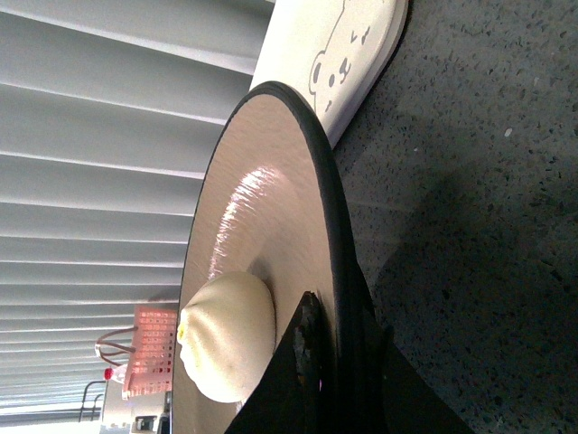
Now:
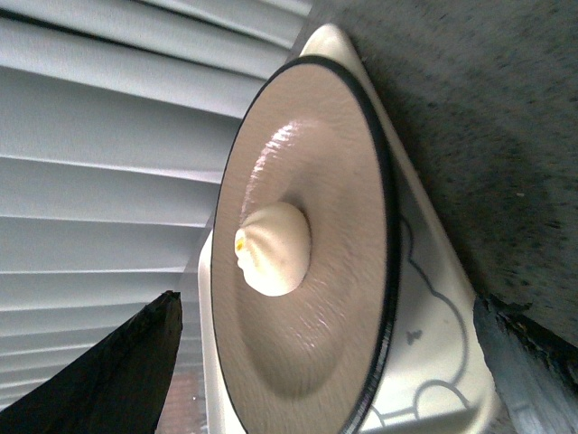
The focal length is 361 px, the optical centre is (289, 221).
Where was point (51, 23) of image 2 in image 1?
out of view
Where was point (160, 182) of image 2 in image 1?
[206, 70]
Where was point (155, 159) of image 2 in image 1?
[201, 33]
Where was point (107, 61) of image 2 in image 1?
out of view
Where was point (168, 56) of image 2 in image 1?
out of view
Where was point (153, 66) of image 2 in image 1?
out of view
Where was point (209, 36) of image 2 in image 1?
out of view
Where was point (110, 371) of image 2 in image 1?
on the gripper
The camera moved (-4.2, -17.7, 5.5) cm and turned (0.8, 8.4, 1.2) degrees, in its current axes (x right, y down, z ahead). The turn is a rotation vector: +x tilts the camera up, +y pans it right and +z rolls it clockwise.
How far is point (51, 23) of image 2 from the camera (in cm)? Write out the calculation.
Match in image 1: out of view, so can't triangulate
Depth ≈ 27.9 cm
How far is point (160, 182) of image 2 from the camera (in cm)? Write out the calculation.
Match in image 1: (206, 70)
Lens distortion: small
With the camera's turn undone = (206, 70) rotated by (-0.8, -8.4, -1.2) degrees = (145, 71)
Shift in y = 71 - 182 = -111 px
Pixels from centre = 71 - 221 = -150 px
Depth = (focal length * move down - pixels from centre * move ahead) / shift = (361 * (-17.7) - (-150) * 5.5) / (-111) = (-6389.7 - (-825)) / (-111) = -5564.7 / (-111) = 50.1 cm
